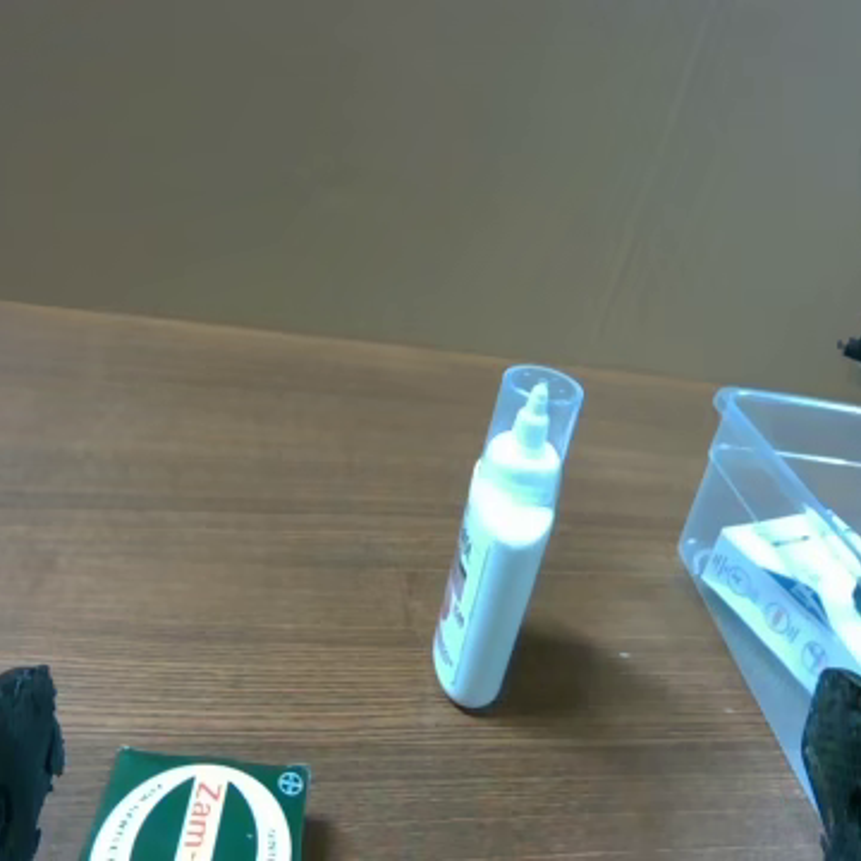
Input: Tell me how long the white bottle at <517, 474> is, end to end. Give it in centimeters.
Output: 14.0 centimeters.
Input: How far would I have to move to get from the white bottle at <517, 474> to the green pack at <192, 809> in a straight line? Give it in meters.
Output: 0.147 meters.
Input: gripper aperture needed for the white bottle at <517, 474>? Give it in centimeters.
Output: 3.0 centimeters.
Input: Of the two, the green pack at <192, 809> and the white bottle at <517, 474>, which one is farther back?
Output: The white bottle.
